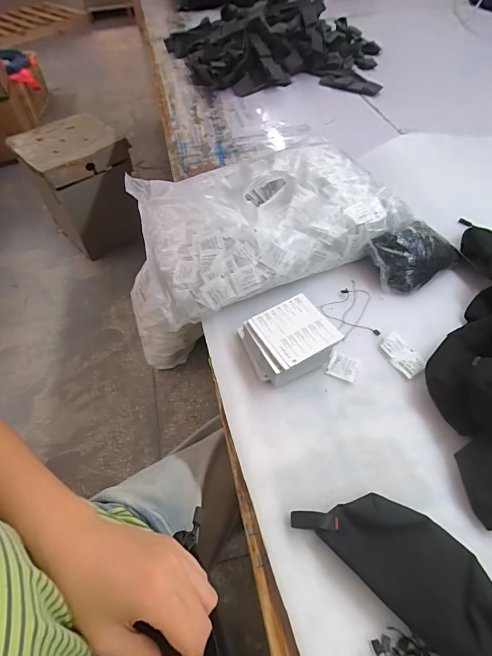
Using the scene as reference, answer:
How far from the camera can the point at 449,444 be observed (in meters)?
0.466

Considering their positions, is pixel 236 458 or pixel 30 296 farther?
pixel 30 296

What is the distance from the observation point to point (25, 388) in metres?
1.477

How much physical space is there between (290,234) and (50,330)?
1.390 m

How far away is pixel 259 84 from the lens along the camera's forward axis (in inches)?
46.27

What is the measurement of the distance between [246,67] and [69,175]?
0.840m

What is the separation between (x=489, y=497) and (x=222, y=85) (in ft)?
4.135

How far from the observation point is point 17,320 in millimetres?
1645

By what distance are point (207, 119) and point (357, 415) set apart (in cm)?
94.9

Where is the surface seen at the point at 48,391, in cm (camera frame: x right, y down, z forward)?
(-75.8, 24.5, 142.5)

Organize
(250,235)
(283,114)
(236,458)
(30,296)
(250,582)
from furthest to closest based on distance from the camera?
(30,296) > (283,114) > (250,582) > (250,235) > (236,458)

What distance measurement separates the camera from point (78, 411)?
138.9 centimetres

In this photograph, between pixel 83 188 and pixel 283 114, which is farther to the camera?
pixel 83 188

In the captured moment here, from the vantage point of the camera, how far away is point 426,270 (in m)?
0.611

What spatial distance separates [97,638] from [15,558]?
3.07 inches

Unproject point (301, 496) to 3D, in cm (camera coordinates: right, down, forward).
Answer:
(6.5, 19.7, 43.3)

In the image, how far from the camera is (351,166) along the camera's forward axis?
2.336 feet

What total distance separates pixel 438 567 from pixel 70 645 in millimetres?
327

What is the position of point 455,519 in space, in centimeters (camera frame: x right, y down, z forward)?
(23.5, 21.5, 41.7)

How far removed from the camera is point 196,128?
1.040 metres

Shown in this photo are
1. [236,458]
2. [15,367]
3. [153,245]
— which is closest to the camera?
[236,458]

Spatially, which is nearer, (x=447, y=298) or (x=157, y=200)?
(x=447, y=298)

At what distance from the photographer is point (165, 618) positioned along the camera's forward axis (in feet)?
0.755
